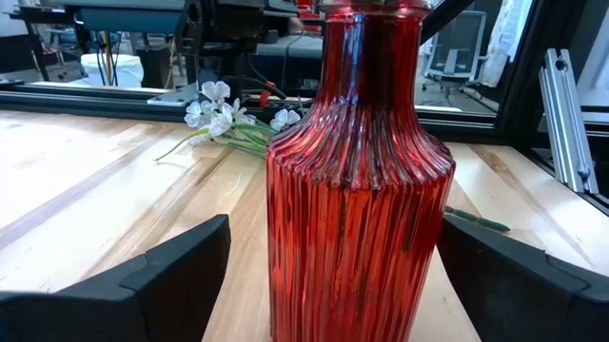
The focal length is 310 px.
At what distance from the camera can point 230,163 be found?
0.930 ft

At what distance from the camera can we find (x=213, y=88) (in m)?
0.330

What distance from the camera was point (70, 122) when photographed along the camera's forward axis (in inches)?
14.51

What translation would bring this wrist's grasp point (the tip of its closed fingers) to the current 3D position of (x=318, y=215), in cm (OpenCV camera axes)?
(-0.7, -0.9, -3.5)

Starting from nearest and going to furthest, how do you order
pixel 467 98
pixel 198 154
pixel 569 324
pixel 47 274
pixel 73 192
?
pixel 569 324 < pixel 47 274 < pixel 73 192 < pixel 198 154 < pixel 467 98

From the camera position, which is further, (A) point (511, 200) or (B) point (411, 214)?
(A) point (511, 200)

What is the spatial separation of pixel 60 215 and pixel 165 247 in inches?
6.97

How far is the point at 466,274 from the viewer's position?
89mm

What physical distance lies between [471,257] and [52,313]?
0.093 m

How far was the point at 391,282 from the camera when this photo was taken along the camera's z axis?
0.082 m

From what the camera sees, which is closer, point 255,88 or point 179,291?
point 179,291

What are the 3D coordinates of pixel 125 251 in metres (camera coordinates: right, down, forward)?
(-0.103, 0.044, 0.173)

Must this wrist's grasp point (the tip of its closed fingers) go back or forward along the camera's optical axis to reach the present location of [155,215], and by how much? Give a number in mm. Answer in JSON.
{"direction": "forward", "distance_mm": 96}

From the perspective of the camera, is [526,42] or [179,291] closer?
[179,291]

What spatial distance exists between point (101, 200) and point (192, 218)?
0.242 ft

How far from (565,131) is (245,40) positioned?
0.341m

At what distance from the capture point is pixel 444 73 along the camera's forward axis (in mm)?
3250

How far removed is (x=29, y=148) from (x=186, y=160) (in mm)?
157

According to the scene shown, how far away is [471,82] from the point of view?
10.753 ft

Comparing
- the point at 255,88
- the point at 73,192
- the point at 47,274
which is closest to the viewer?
the point at 47,274

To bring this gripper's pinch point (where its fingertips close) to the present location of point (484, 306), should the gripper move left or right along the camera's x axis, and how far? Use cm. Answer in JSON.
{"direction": "right", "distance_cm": 3.8}

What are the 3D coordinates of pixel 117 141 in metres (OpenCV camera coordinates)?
(-0.200, -0.035, 0.323)

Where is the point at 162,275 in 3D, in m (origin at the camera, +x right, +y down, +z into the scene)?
(-0.031, 0.022, 0.065)

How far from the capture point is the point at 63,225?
19.1cm

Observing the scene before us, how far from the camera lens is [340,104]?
0.078 m

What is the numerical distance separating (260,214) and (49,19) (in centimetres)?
439.2

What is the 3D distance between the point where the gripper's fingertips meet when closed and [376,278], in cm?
3.2
